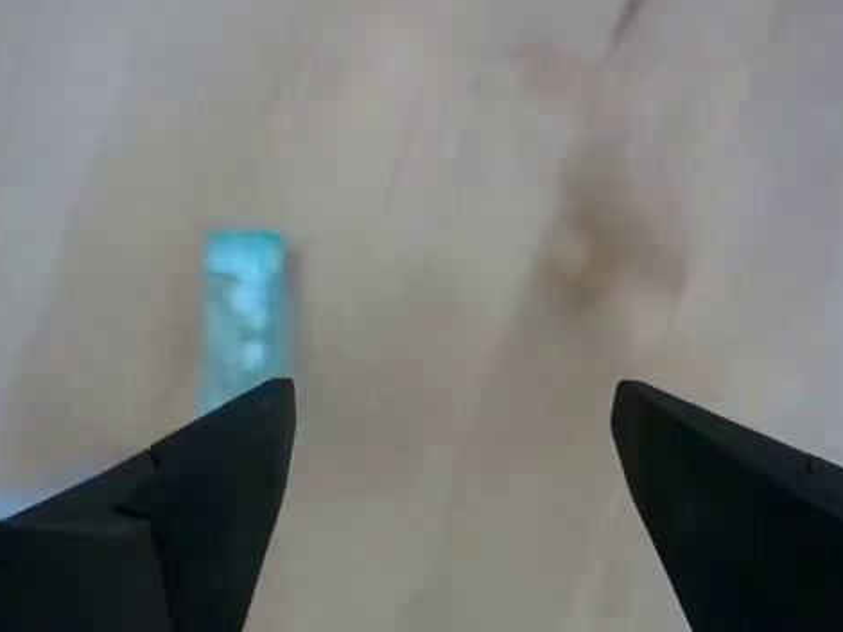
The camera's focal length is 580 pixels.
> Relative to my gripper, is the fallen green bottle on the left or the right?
left
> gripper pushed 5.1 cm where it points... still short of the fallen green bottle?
Yes.
